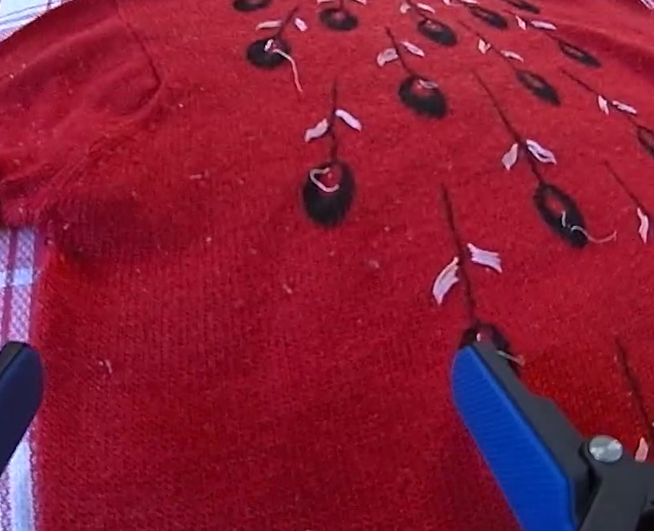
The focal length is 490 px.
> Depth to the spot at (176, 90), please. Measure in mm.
191 millimetres.
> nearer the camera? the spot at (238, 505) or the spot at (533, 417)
The spot at (533, 417).
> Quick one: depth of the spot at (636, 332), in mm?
136 millimetres.
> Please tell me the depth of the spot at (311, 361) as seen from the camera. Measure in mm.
130 millimetres.
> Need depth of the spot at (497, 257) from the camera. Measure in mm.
153 millimetres.
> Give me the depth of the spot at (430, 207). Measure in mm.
164 millimetres.
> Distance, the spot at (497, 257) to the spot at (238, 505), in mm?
107 millimetres.
